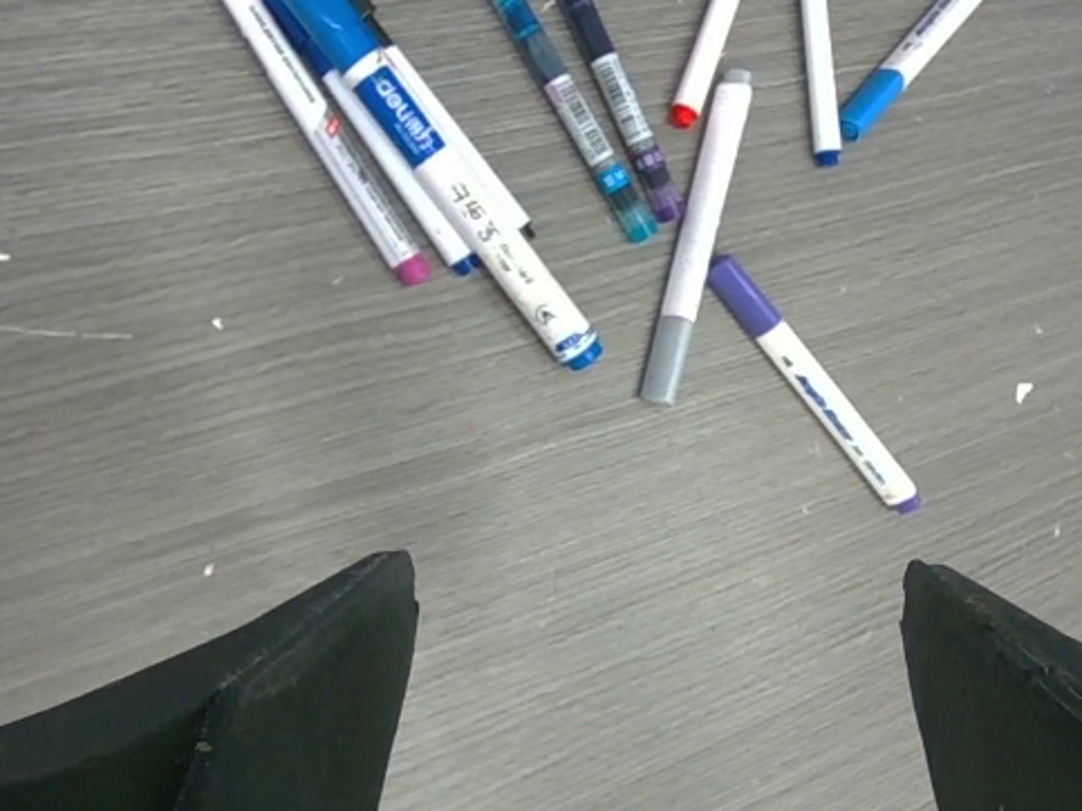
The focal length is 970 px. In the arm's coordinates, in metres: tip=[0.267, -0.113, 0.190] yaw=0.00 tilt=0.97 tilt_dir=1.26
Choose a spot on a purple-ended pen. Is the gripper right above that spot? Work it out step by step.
Purple-ended pen: at (747, 305)
Spot straight below the gripper: (444, 529)
Offset right in the picture: about 0.105 m
Offset up in the picture: about 0.078 m
Picture right, in the arm's axes = (cos(yaw), sin(yaw)) = (cos(0.00), sin(0.00)) = (1.000, 0.000)
Picture up, in the arm's axes = (-sin(yaw), cos(yaw)) = (0.000, 1.000)
Move = offset right * picture right + offset up * picture up = 0.105 * (1.000, 0.000) + 0.078 * (0.000, 1.000) = (0.105, 0.078) m
Goal = tip + move = (0.267, -0.113) + (0.105, 0.078) = (0.372, -0.035) m
Distance to move = sqrt(0.105^2 + 0.078^2) = 0.131 m
Lined up (within 0.02 m)? 0.131 >= 0.02, so no
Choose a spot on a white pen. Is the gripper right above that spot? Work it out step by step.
White pen: at (695, 245)
Spot straight below the gripper: (444, 529)
Offset right in the picture: about 0.083 m
Offset up in the picture: about 0.097 m
Picture right, in the arm's axes = (cos(yaw), sin(yaw)) = (cos(0.00), sin(0.00)) = (1.000, 0.000)
Picture up, in the arm's axes = (-sin(yaw), cos(yaw)) = (0.000, 1.000)
Move = offset right * picture right + offset up * picture up = 0.083 * (1.000, 0.000) + 0.097 * (0.000, 1.000) = (0.083, 0.097) m
Goal = tip + move = (0.267, -0.113) + (0.083, 0.097) = (0.350, -0.016) m
Distance to move = sqrt(0.083^2 + 0.097^2) = 0.128 m
Lined up (within 0.02 m)? 0.128 >= 0.02, so no
